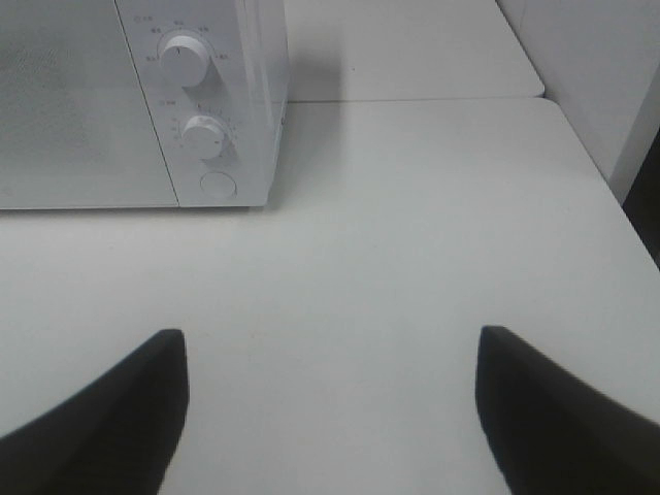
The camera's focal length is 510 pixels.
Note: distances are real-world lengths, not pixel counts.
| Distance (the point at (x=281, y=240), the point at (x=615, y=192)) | 37 cm |
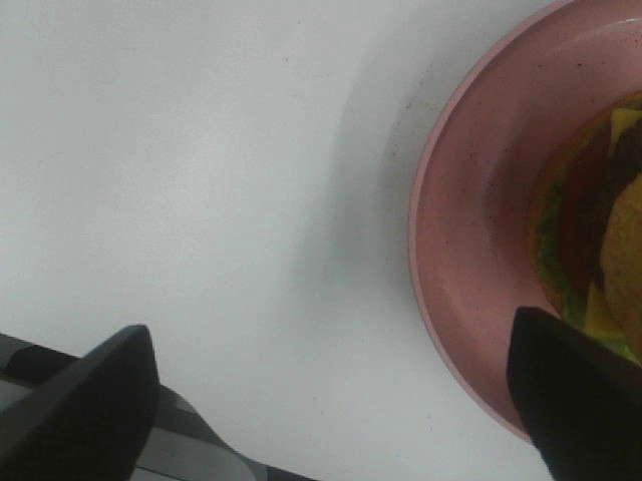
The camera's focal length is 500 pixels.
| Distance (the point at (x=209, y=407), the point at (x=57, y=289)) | 9 cm |
